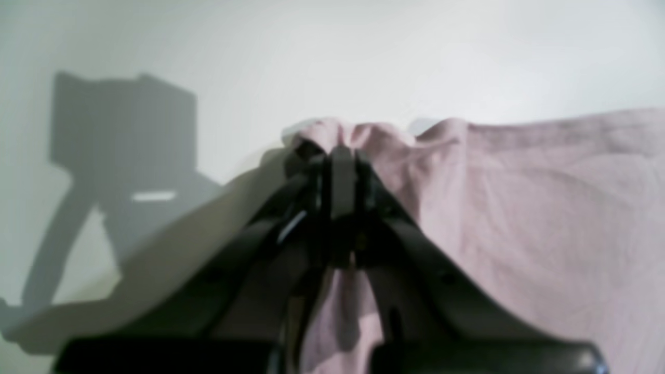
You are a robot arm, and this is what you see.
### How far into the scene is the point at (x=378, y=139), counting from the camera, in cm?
I'd estimate 13.6 cm.

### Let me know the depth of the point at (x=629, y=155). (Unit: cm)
I'd estimate 18.1 cm.

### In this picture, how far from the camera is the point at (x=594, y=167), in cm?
Around 17.4 cm.

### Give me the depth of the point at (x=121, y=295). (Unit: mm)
Estimated at 119 mm.

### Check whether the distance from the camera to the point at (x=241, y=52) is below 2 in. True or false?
false

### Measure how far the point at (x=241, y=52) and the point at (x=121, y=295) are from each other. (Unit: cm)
About 12.2 cm.

